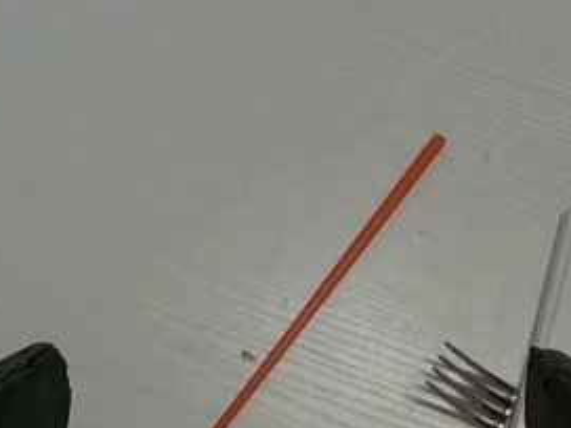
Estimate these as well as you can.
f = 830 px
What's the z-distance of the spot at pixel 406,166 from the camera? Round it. 41 centimeters
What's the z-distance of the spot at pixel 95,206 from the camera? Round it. 40 centimeters
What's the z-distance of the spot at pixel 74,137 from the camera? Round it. 41 centimeters
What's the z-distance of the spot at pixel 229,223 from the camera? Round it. 40 centimeters
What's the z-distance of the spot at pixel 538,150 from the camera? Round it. 41 centimeters
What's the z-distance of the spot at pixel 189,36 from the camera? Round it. 44 centimeters
